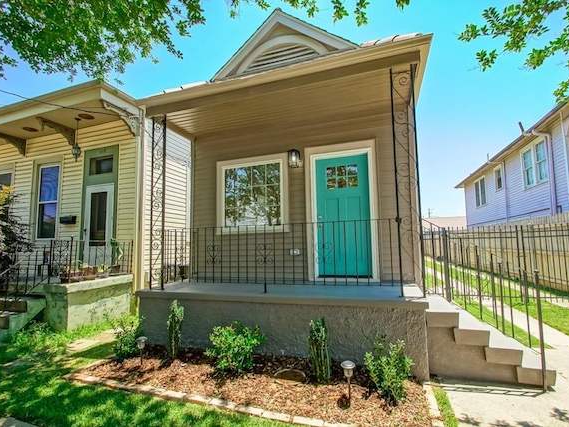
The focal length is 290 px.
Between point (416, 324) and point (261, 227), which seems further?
point (261, 227)

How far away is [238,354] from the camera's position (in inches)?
122

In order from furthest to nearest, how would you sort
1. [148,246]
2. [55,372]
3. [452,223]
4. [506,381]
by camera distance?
1. [452,223]
2. [148,246]
3. [55,372]
4. [506,381]

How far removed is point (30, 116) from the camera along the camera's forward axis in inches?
261

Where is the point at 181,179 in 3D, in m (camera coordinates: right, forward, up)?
(-2.58, 7.43, 0.86)

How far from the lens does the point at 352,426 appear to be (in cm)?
221

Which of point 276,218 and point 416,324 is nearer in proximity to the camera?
point 416,324

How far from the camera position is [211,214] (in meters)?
5.58

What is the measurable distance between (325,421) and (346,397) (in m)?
0.36

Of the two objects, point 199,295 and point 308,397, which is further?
point 199,295

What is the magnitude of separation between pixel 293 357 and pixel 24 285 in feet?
18.2

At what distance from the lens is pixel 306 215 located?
16.0ft

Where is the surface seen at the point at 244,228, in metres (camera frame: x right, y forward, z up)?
(-0.71, 5.29, -0.27)

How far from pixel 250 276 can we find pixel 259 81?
316cm

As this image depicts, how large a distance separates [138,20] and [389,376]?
609 cm

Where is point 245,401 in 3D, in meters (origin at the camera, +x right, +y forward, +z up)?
(-0.35, 2.64, -1.70)

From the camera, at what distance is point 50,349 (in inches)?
168

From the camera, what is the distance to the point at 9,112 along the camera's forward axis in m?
6.85

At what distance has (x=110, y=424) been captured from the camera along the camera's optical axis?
2388 millimetres

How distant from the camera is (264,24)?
199 inches

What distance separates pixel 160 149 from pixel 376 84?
15.9 feet

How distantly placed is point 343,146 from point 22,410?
4803mm

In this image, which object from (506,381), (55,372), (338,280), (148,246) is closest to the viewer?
(506,381)
